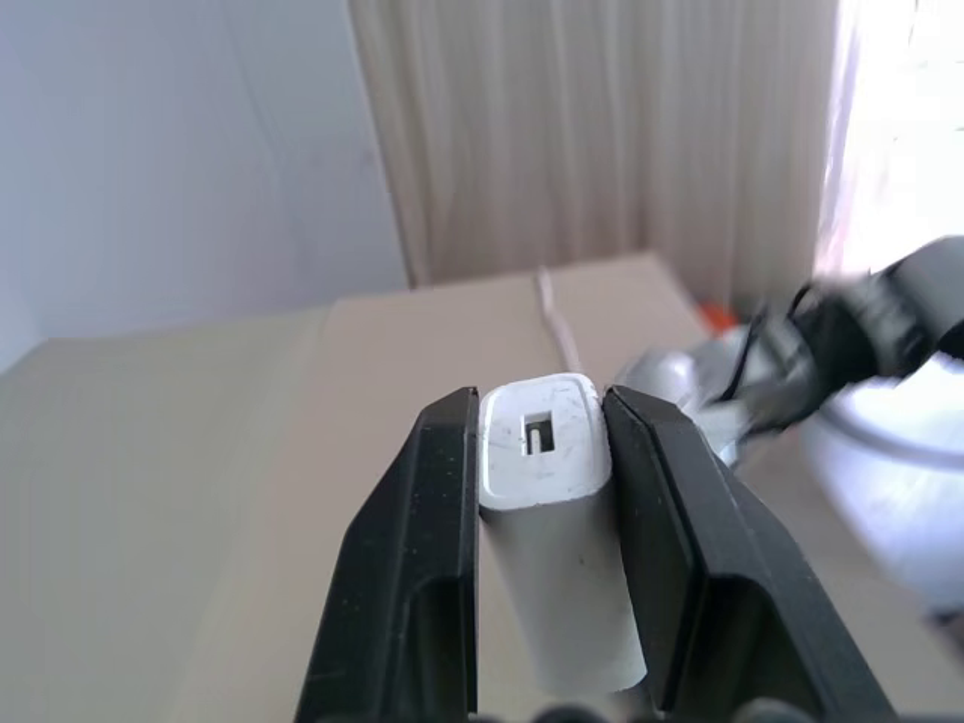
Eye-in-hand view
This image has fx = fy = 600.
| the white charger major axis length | 5.4 cm |
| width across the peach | can't see any peach |
